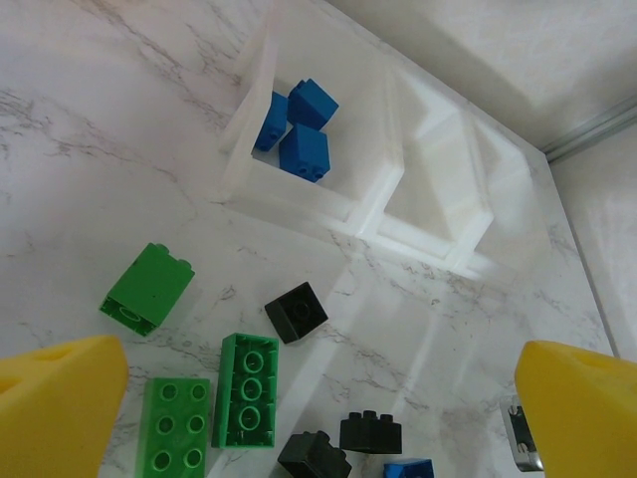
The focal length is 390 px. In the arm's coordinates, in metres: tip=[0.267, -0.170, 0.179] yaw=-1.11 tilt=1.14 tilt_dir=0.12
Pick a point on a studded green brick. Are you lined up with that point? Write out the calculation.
Studded green brick: pixel (175, 413)
Where the gripper would land if lowered straight down: (152, 406)
Error right in the image ≈ 0.012 m
Error up in the image ≈ -0.003 m
Image right, in the arm's axes = (cos(yaw), sin(yaw)) = (cos(-1.11), sin(-1.11)) = (0.445, -0.896)
Image up, in the arm's axes = (-sin(yaw), cos(yaw)) = (0.896, 0.445)
Move = error right * image right + error up * image up = 0.012 * (0.445, -0.896) + (-0.003) * (0.896, 0.445) = (0.003, -0.012) m
Target = tip + move = (0.267, -0.170) + (0.003, -0.012) = (0.270, -0.182) m
Length of the move = sqrt(0.003^2 + (-0.012)^2) = 0.012 m
Lined up (within 0.02 m)? 0.012 < 0.02, so yes
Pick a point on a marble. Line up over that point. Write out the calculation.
Marble: pixel (117, 89)
Where the gripper would land if lowered straight down: (152, 406)
Error right in the image ≈ -0.065 m
Error up in the image ≈ 0.212 m
Image right, in the arm's axes = (cos(yaw), sin(yaw)) = (cos(-1.11), sin(-1.11)) = (0.445, -0.896)
Image up, in the arm's axes = (-sin(yaw), cos(yaw)) = (0.896, 0.445)
Move = error right * image right + error up * image up = -0.065 * (0.445, -0.896) + 0.212 * (0.896, 0.445) = (0.161, 0.153) m
Target = tip + move = (0.267, -0.170) + (0.161, 0.153) = (0.428, -0.017) m
Length of the move = sqrt(0.161^2 + 0.153^2) = 0.222 m
Lined up to begin with (within 0.02 m)? 0.222 >= 0.02, so no
